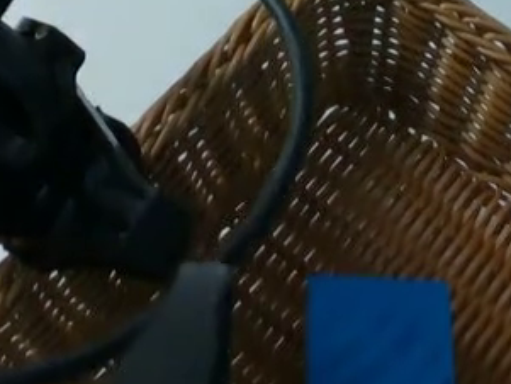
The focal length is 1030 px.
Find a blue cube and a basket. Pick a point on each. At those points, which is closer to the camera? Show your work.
Blue cube: pixel (379, 333), depth ≈ 37.3 cm
Basket: pixel (469, 167), depth ≈ 46.6 cm
Compare the depths: 37.3 < 46.6
Closer: blue cube
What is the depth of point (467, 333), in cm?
43.0
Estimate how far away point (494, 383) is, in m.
0.418
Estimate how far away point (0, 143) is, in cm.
29.8
